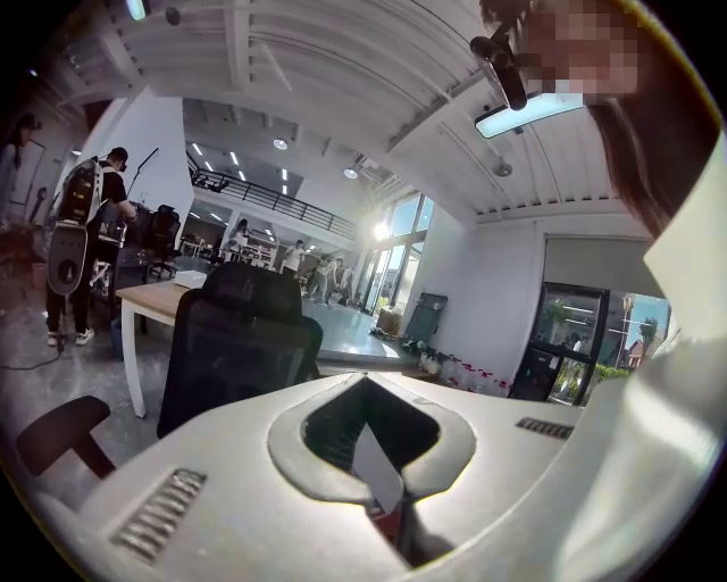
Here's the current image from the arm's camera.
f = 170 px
Point x=285, y=190 appears at a camera distance of 705 centimetres.
The picture puts point x=335, y=307 at a depth of 554 centimetres.
Measured from the camera, point x=304, y=344 is 56 centimetres away.
In the real scene, point x=285, y=190 and point x=306, y=160 are separated by 175 centimetres, point to point.
The camera is separated from point x=511, y=360 by 181 centimetres.
The camera is separated from point x=215, y=275 by 46 centimetres.
